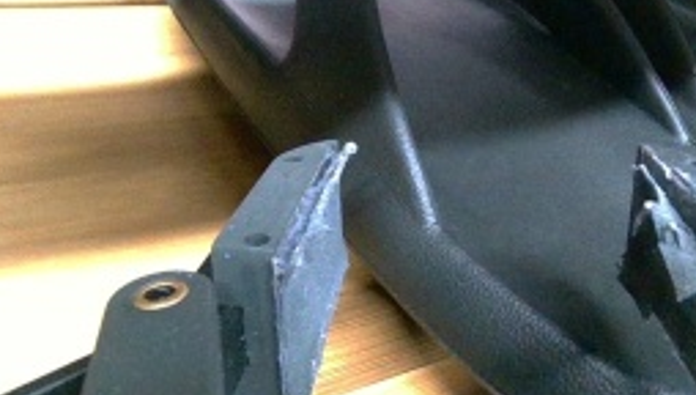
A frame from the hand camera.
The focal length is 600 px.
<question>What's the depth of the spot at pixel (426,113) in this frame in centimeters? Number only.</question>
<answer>15.6</answer>
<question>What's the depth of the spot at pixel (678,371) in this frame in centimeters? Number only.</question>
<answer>8.4</answer>
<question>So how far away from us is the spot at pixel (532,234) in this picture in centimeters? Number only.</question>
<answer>11.1</answer>
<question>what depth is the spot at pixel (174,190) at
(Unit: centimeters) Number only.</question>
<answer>16.2</answer>
